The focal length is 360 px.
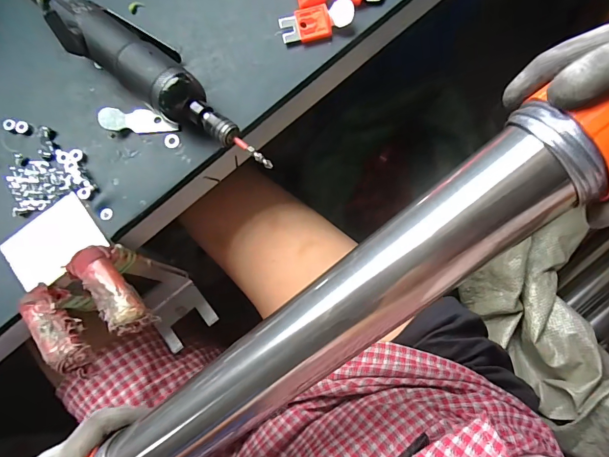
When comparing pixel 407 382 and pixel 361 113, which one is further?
pixel 361 113

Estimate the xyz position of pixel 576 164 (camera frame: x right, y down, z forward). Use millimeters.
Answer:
(121, -28, 149)

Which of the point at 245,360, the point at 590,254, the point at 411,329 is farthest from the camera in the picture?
the point at 590,254

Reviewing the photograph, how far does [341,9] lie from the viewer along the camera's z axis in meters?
0.319

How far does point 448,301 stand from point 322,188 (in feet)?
1.087

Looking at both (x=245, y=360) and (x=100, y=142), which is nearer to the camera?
(x=245, y=360)

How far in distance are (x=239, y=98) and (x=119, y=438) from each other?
28.4cm

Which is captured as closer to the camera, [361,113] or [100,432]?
[100,432]

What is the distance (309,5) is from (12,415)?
63.6 centimetres

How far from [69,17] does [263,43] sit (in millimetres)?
145

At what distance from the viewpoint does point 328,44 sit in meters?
0.328

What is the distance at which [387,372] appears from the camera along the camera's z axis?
32.3 centimetres

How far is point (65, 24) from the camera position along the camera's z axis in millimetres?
305

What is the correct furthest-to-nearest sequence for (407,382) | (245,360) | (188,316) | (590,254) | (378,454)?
1. (590,254)
2. (188,316)
3. (407,382)
4. (378,454)
5. (245,360)

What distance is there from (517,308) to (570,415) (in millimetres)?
161

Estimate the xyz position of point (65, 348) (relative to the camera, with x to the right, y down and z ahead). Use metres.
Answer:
(-0.167, 0.087, 0.268)

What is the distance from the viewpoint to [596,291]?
22.41 inches

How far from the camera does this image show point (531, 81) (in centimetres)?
17.6

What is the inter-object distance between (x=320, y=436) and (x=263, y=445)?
57 millimetres

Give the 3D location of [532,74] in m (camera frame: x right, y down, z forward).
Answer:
(0.115, -0.077, 0.176)

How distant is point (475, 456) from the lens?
0.687 ft

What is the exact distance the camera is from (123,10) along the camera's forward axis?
0.349 m

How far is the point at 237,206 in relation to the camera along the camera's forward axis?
1.288 ft
